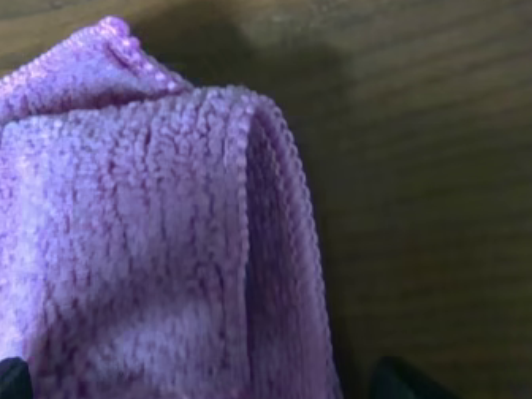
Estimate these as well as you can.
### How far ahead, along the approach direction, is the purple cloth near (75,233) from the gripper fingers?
15 millimetres

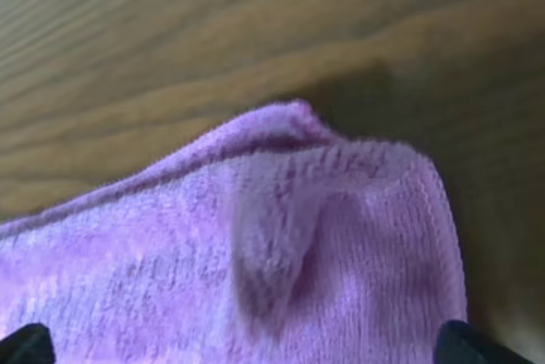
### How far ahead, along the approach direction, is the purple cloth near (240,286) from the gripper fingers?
39 millimetres

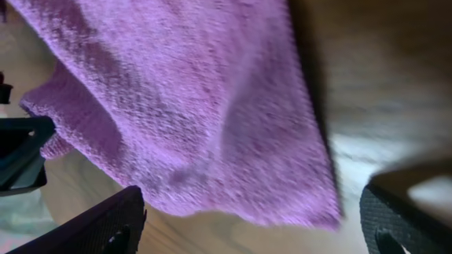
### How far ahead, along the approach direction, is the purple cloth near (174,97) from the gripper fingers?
71 millimetres

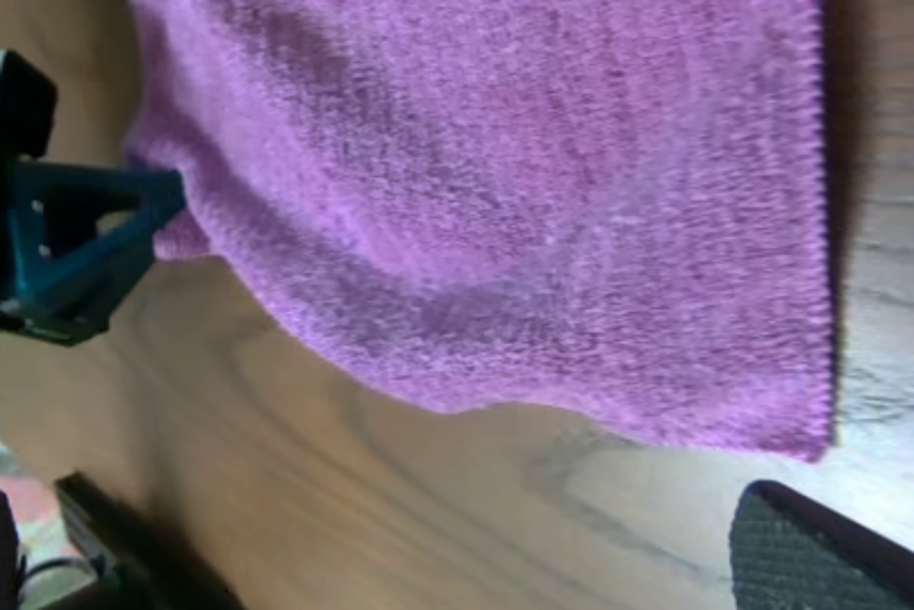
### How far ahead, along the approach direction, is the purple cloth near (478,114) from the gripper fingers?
129 millimetres

